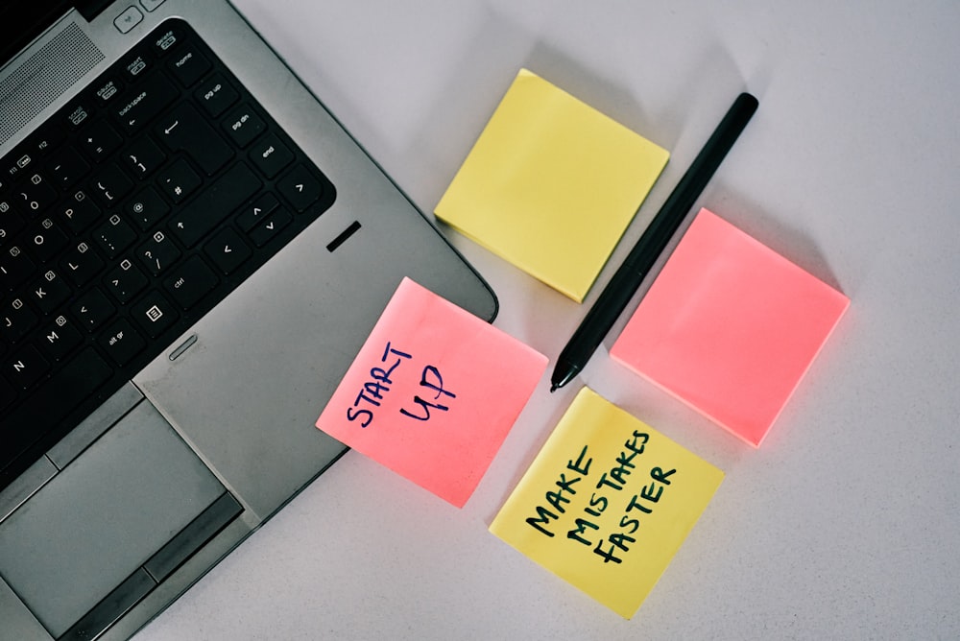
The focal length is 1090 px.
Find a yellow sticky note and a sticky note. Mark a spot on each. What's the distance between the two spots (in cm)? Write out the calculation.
Yellow sticky note: pixel (551, 184), depth ≈ 48.7 cm
Sticky note: pixel (730, 326), depth ≈ 48.1 cm
Offset in the image plane ≈ 10.1 cm
Depth offset = 48.7 - 48.1 = 0.6 cm
Straight-line distance = √(offset in the image plane² + depth offset²) = √(10.1² + 0.6²) = 10.1 cm
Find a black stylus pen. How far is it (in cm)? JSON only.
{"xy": [651, 246], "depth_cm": 48.3}
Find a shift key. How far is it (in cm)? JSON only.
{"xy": [214, 204], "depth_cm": 47.4}
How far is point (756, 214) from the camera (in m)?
0.495
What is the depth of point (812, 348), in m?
0.478
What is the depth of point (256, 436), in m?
0.472
